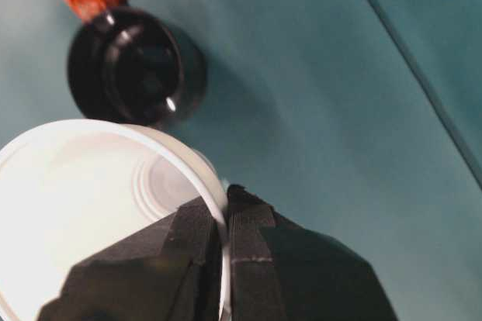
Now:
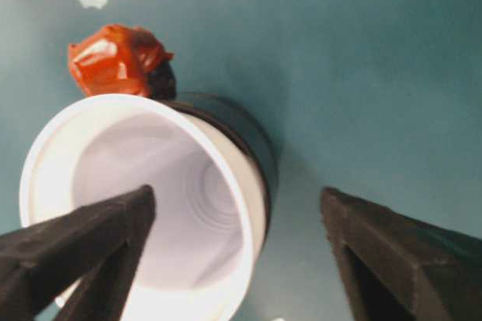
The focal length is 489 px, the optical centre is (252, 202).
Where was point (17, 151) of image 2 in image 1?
[51, 93]
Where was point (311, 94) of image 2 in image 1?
[230, 31]
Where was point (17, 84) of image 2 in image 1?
[49, 49]
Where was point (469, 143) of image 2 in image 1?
[335, 49]
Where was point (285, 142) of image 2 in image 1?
[218, 64]
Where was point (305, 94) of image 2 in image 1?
[226, 31]
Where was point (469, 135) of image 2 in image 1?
[335, 43]
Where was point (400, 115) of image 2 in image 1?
[288, 36]
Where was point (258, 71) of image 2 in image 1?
[196, 20]
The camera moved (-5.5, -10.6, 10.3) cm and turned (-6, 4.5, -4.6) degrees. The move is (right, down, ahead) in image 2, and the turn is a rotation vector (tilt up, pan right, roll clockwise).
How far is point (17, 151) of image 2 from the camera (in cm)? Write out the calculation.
Same point in image 1: (51, 93)
Lens distortion: small
With the camera's turn undone = (51, 93) rotated by (6, -4.5, 4.6) degrees = (9, 14)
Disparity in y = 14 - 151 = -137 px
Pixels from centre = 14 - 202 = -188 px
Depth = (focal length * move down - pixels from centre * move ahead) / disparity = (489 * (-10.6) - (-188) * 10.3) / (-137) = (-5183.4 - (-1936.4)) / (-137) = -3247 / (-137) = 23.7 cm
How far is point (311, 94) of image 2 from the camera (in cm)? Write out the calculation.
Same point in image 1: (230, 31)
Lens distortion: small
With the camera's turn undone = (230, 31) rotated by (6, -4.5, 4.6) degrees = (206, -33)
Disparity in y = -33 - 94 = -127 px
Pixels from centre = -33 - 202 = -235 px
Depth = (focal length * move down - pixels from centre * move ahead) / disparity = (489 * (-10.6) - (-235) * 10.3) / (-127) = (-5183.4 - (-2420.5)) / (-127) = -2762.9 / (-127) = 21.8 cm
